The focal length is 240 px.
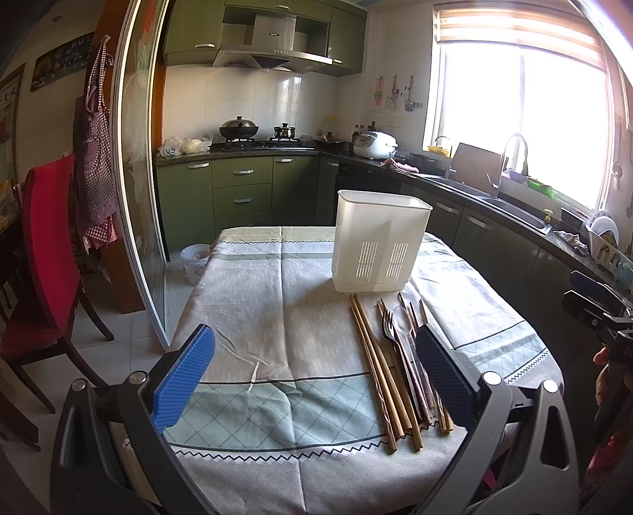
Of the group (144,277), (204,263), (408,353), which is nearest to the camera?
(408,353)

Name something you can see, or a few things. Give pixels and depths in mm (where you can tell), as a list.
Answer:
- small bin (194, 261): 1400 mm
- glass sliding door (138, 198)
- grey-green patterned cloth (277, 317): 341 mm
- red chair (43, 254)
- clear spoon (406, 329)
- white slotted utensil holder (379, 244): 359 mm

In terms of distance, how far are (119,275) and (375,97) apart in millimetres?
2409

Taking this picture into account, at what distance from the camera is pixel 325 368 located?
0.271 metres

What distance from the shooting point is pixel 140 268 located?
0.772m

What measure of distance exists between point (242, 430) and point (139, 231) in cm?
104.0

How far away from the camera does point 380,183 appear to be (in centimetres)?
136.0

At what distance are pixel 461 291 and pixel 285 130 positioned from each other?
1.941m

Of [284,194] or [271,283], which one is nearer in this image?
[271,283]

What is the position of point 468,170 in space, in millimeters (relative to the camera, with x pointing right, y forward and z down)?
(990, 1267, -573)

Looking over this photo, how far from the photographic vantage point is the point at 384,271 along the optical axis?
38.9 centimetres

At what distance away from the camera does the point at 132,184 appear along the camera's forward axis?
30.97 inches

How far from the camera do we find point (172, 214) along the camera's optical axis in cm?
152.6

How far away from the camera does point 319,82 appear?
2030mm

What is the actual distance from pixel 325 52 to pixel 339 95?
61.5 cm

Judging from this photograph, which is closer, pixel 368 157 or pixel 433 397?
pixel 433 397

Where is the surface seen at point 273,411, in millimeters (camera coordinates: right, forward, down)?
(-42, 213, 156)

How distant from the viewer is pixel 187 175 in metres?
1.455
